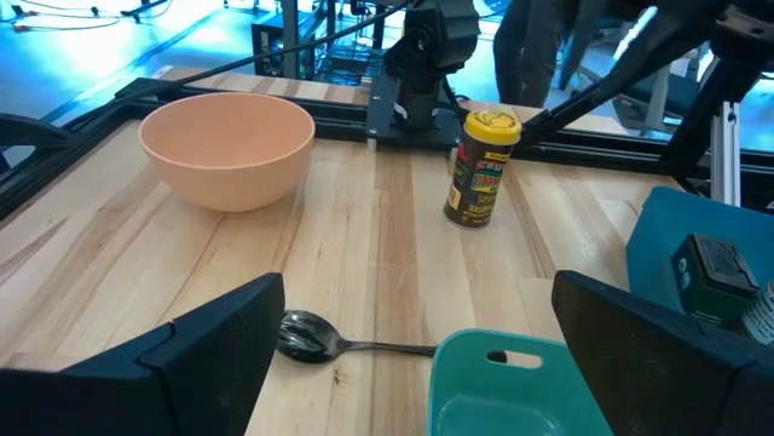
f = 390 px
**Question:** Would rotating the camera to the right push the blue bin seen at 681,213 further from the centre of view?
**Answer:** no

**Question:** If the blue bin seen at 681,213 were pushed to the right in the image, would it end up nearer the photo's centre?
**Answer:** no

